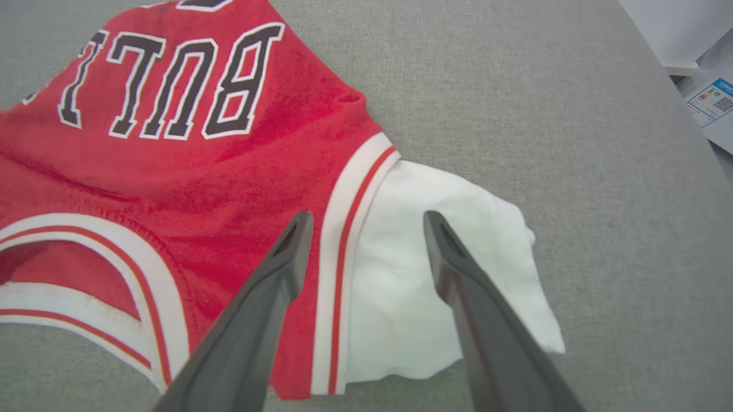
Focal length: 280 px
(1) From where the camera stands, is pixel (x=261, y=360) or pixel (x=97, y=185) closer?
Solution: pixel (x=261, y=360)
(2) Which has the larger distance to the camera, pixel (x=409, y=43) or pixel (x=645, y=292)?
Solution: pixel (x=409, y=43)
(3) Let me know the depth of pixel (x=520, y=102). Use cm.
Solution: 20.3
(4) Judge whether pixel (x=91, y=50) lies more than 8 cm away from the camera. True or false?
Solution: true
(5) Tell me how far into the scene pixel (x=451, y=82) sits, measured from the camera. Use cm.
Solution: 20.9
